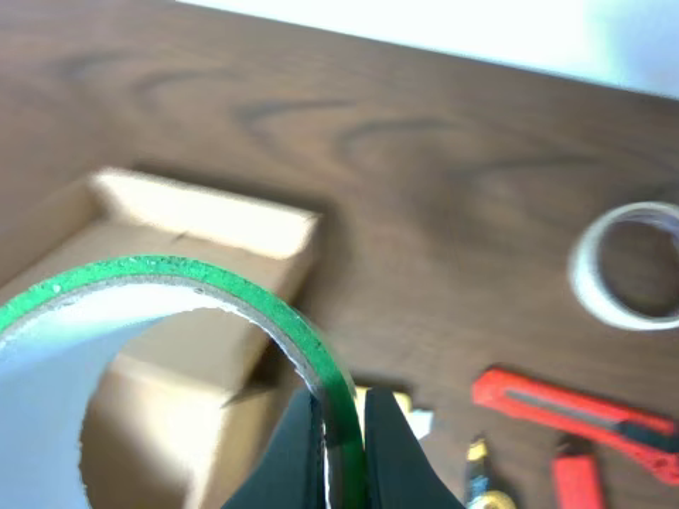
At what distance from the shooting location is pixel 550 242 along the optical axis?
34.6 cm

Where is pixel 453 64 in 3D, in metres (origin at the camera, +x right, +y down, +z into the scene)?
(0.098, -0.163, 0.388)

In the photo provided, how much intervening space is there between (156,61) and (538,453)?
1.527 ft

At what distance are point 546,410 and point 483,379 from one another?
0.157ft

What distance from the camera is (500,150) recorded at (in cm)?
36.7

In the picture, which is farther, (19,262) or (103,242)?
(103,242)

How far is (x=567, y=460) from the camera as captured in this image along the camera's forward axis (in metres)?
0.29

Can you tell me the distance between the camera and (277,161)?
0.40m

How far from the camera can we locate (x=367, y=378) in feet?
1.15

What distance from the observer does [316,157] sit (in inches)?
15.40

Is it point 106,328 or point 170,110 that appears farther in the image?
point 170,110

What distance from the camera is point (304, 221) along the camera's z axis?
341mm

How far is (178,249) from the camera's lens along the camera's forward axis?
372 mm

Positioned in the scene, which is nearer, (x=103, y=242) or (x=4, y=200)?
(x=103, y=242)

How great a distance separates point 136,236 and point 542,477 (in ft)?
1.18

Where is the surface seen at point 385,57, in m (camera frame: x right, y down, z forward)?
(0.041, -0.173, 0.399)

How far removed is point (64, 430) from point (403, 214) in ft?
0.96

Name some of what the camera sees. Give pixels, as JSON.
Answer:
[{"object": "clear tape roll", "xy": [651, 266]}]
